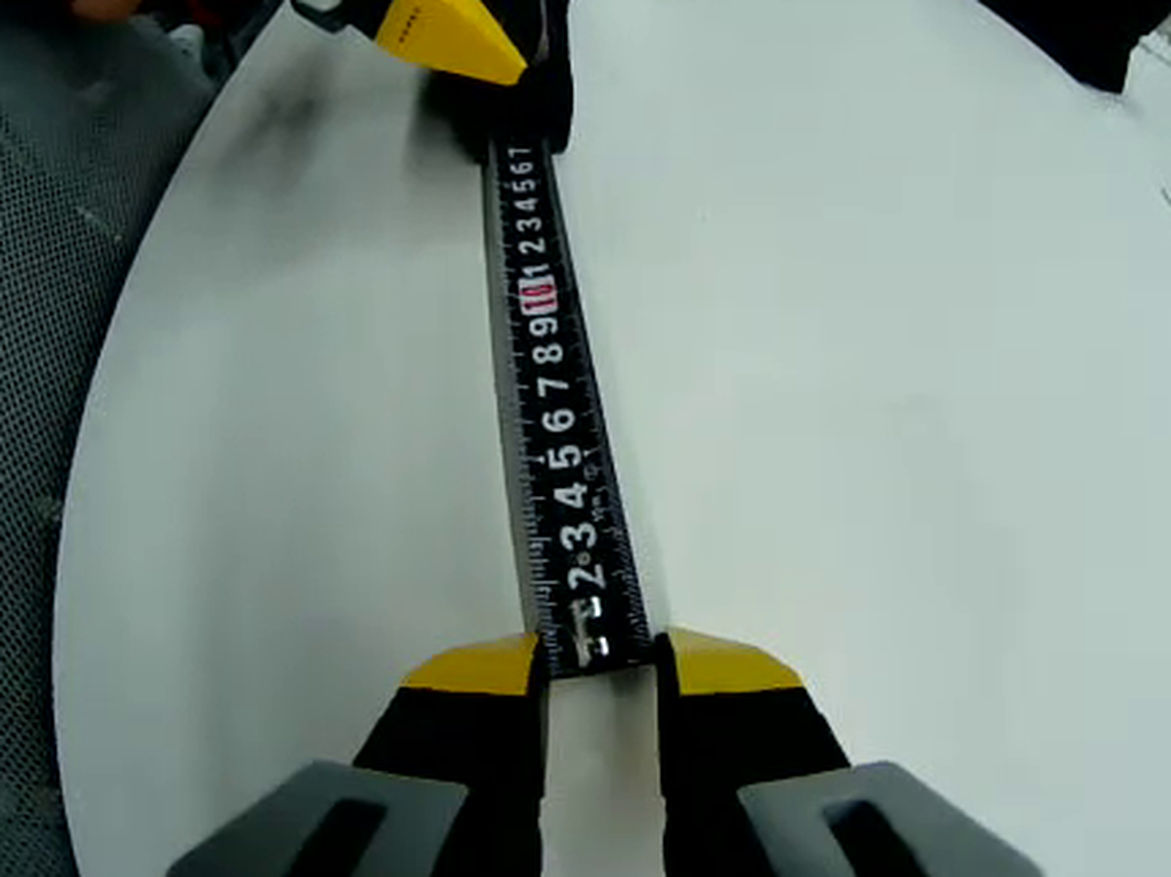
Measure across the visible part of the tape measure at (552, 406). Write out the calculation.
Physical span ~ 2.5 cm
Opposite edges: (504, 417), (600, 397)
Span in pixels = sqrt((600 - 504)**2 + (417 - 397)**2) = 98 px
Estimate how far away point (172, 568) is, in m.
0.13
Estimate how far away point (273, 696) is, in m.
0.12
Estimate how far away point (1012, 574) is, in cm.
12.3
